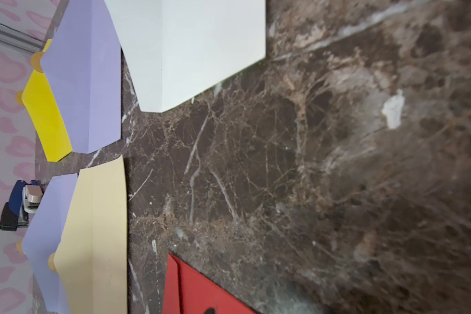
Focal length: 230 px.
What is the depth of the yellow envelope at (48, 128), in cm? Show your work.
Actual size ~ 15.5 cm
Edges: (29, 78), (60, 158)
Apparent size = sqrt((60 - 29)**2 + (158 - 78)**2) = 86 px
Distance from the camera = focal length * actual size / apparent size = 230 * 15.5 / 86 = 41.5 cm
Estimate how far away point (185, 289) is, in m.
0.162
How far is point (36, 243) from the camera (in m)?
0.397
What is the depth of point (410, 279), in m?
0.080
